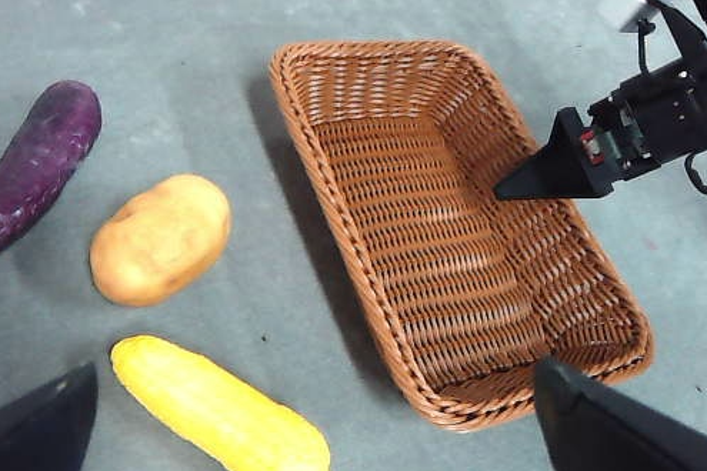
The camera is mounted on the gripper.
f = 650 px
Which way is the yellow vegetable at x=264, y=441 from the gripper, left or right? left
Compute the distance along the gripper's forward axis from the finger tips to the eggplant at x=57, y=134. 286 mm
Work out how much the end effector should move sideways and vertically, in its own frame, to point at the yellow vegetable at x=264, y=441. left: 27 mm and down: 137 mm
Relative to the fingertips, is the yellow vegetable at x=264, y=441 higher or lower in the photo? lower
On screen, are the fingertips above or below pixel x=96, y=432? above
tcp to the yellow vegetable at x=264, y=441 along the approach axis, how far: 163 mm
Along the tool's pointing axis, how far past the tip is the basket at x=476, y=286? 325 mm
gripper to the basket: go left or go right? right
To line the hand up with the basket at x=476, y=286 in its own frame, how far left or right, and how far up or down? right: 117 mm and down: 120 mm
